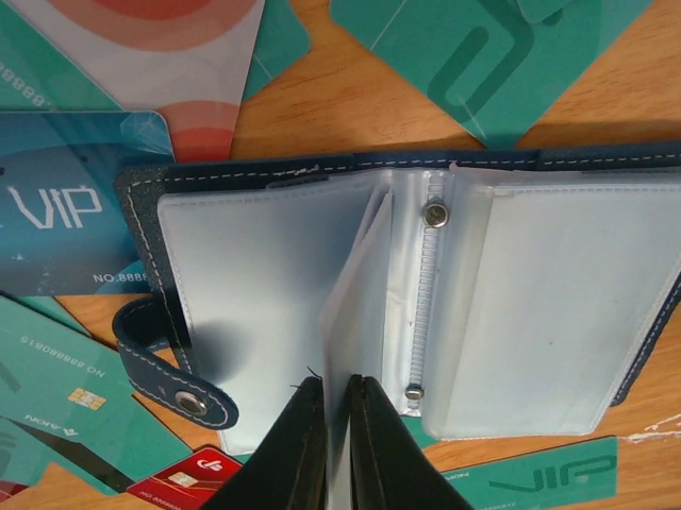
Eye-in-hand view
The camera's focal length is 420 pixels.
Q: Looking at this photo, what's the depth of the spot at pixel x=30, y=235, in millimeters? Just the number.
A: 109
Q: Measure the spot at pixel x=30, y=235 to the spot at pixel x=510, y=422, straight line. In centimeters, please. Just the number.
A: 15.6
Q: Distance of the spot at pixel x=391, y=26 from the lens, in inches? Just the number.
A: 3.4
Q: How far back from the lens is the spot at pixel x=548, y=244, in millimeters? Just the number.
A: 103
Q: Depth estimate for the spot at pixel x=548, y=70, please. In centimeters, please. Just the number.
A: 9.2
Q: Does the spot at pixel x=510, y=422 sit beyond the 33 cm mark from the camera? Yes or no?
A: No.
